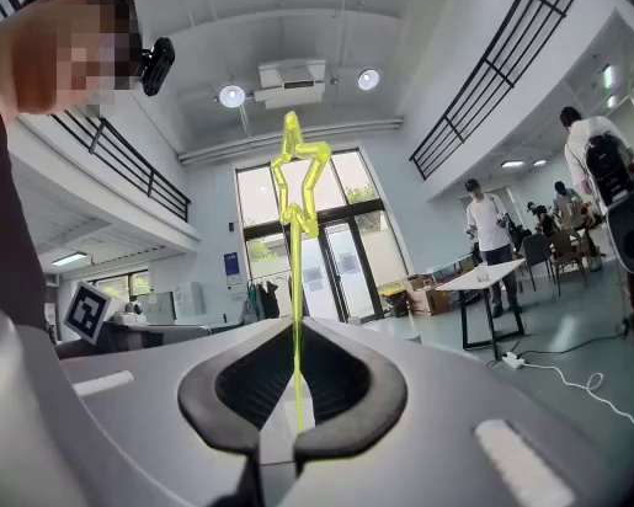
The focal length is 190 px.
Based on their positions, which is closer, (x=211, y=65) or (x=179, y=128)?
(x=211, y=65)

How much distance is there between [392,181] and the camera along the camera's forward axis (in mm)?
4277

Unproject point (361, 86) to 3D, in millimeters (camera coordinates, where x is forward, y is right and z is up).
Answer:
(3145, 1086, 3650)

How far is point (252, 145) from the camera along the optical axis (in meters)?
3.766

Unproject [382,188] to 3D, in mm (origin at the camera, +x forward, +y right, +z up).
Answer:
(4220, 1597, 1521)

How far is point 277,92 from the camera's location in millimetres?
2977

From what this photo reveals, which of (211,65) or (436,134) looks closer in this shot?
(211,65)

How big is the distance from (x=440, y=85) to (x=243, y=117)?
4454mm

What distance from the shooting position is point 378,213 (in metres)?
4.407

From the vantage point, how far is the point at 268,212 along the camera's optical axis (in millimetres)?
4122

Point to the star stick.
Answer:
[297,286]

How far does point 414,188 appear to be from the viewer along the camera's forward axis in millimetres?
4290

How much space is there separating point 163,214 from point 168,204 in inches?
31.08

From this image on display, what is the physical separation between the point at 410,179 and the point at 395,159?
2.198ft

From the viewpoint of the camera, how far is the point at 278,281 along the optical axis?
12.162 ft

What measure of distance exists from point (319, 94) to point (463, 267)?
5.069 meters

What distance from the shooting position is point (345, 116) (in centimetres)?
440.8

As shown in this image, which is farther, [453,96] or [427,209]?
[427,209]
